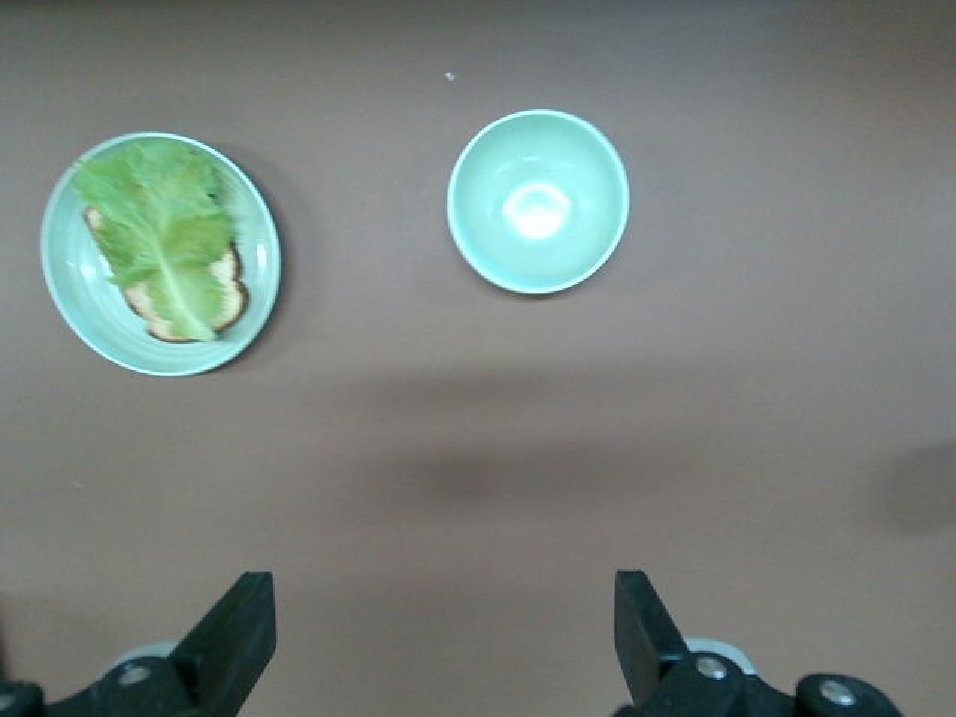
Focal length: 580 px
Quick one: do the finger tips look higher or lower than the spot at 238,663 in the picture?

Higher.

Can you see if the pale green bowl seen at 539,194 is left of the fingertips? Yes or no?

no

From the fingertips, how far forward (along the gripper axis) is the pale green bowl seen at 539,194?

32 cm forward.

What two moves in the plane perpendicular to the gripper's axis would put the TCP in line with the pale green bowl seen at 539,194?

6 cm right, 17 cm up.

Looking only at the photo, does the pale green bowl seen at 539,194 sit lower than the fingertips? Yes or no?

No.

